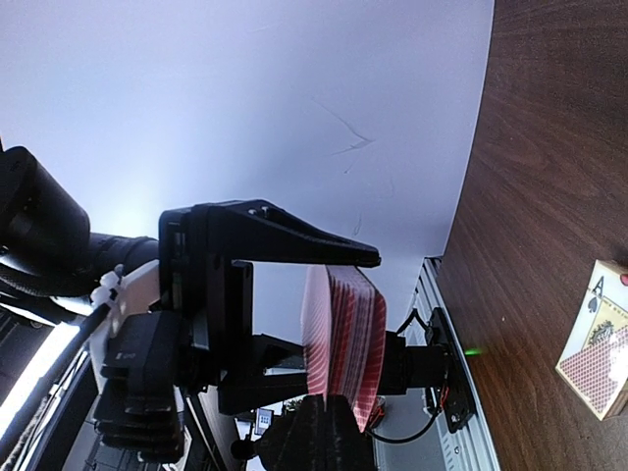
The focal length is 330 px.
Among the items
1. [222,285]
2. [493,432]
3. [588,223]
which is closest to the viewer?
[222,285]

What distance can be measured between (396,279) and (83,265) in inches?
22.32

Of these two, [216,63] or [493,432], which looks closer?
[493,432]

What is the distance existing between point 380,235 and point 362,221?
1.72 inches

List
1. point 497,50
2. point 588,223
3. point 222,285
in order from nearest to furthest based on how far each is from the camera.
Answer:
point 222,285
point 588,223
point 497,50

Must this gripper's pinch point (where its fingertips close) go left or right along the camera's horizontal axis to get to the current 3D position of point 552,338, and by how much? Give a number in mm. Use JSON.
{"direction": "right", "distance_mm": 203}

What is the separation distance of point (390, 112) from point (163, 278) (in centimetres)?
42.6

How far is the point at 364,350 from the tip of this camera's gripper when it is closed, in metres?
0.03

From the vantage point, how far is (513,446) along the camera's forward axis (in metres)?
0.25

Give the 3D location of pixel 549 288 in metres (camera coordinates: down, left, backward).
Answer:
(0.050, -0.209, -0.248)

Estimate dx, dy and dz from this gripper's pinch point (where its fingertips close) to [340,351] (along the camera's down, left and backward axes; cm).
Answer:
(-1.3, -0.6, -1.9)

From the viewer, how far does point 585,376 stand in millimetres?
165

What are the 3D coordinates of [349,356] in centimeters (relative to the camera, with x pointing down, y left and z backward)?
(4.3, -1.1, -11.1)

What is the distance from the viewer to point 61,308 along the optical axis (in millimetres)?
189

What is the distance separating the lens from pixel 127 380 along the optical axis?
7.3 centimetres

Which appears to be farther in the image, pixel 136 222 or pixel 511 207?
pixel 136 222

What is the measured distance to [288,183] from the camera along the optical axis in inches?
21.38

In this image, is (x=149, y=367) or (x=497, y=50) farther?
(x=497, y=50)

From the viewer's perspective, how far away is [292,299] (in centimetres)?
64.4

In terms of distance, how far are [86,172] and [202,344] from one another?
1.913ft

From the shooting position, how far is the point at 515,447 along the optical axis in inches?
9.57

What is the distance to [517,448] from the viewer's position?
239 mm

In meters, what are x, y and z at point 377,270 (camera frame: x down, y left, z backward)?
(0.071, -0.112, -0.628)

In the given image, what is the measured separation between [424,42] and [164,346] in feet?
1.59

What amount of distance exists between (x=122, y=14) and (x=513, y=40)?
56.8 cm

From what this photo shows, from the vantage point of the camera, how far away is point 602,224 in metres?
0.19

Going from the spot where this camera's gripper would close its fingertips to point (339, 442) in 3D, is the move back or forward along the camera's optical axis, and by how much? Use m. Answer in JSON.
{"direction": "back", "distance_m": 0.025}
